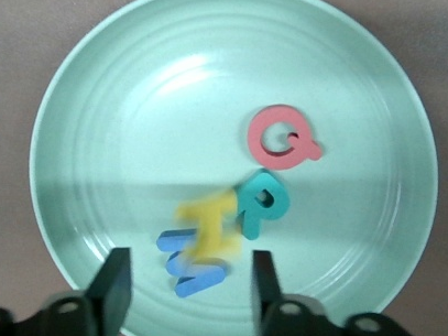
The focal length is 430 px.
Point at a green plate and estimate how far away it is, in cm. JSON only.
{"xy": [93, 152], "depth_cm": 23.0}
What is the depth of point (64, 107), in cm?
21.6
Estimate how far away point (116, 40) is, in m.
0.208
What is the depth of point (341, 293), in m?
0.227
